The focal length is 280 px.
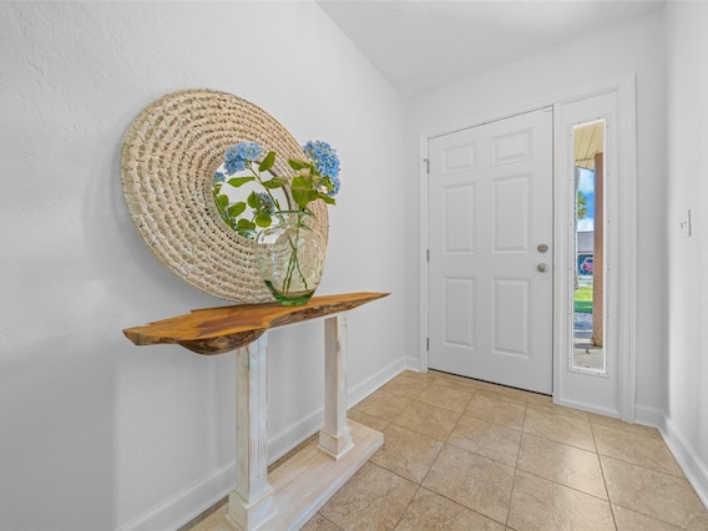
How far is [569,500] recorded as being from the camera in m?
1.02

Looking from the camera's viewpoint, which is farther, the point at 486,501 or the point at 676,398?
the point at 676,398

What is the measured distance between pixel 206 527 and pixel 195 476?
17 cm

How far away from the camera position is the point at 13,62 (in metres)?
0.76

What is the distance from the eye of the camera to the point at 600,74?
1607 mm

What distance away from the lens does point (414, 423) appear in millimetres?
1581

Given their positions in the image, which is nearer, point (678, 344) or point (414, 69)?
point (678, 344)

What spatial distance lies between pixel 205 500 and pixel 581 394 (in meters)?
2.03

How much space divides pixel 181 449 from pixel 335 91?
1.91 metres

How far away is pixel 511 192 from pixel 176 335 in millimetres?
2068

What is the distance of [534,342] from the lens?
1839 millimetres

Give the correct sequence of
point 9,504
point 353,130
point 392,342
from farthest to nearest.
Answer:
point 392,342 → point 353,130 → point 9,504

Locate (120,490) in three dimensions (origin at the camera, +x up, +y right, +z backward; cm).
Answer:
(-68, -70, -91)

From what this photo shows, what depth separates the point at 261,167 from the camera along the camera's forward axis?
3.22ft

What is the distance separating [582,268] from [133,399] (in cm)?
229

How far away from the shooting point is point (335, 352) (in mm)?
1298

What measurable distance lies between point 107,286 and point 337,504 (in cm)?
109

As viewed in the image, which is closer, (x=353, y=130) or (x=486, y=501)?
(x=486, y=501)

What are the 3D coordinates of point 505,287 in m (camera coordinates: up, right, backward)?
(-0.16, 1.09, -1.95)

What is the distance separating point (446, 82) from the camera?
7.05ft

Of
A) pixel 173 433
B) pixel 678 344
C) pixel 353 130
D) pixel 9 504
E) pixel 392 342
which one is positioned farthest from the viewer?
pixel 392 342

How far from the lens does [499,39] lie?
1.72 m

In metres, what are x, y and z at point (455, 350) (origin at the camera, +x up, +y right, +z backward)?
(-0.66, 0.80, -2.16)
